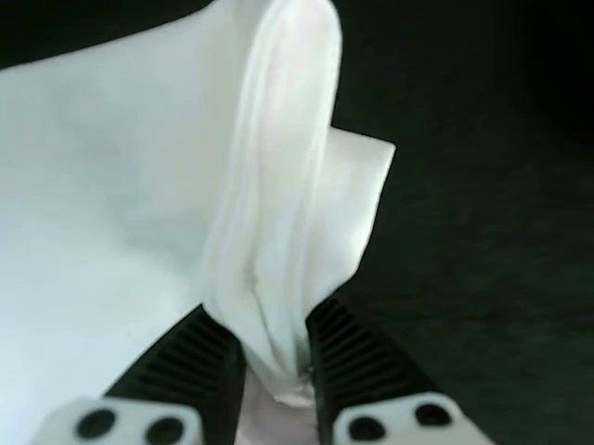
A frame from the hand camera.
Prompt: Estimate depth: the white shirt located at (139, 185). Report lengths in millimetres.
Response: The white shirt located at (139, 185) appears at a camera distance of 128 mm.

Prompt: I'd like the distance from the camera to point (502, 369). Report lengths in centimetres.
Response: Relative to the camera, point (502, 369) sits at a depth of 16.5 cm.

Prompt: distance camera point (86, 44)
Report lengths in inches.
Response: Point (86, 44) has a depth from the camera of 4.7 in.

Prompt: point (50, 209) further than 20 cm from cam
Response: Nope

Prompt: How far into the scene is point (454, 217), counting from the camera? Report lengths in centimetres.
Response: Point (454, 217) sits 13.8 cm from the camera.

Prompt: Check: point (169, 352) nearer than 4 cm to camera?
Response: Nope

